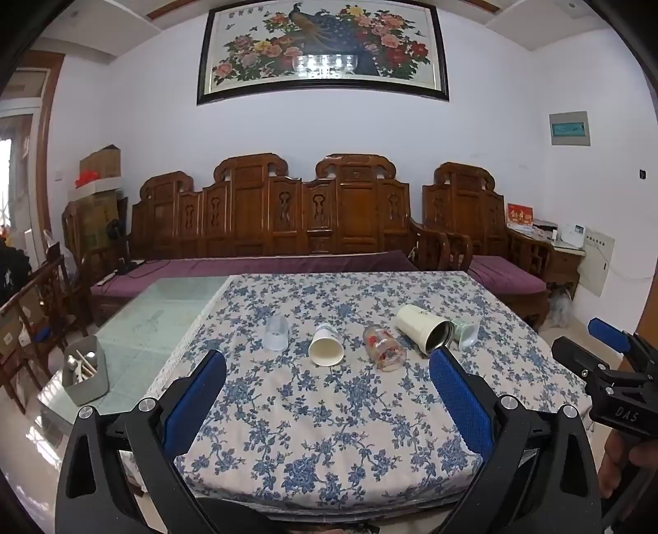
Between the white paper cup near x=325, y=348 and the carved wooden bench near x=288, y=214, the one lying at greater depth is the carved wooden bench.
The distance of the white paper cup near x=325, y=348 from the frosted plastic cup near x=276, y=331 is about 0.121 meters.
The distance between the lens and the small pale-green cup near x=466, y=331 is 0.535 meters.
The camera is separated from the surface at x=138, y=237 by 1.600 meters.
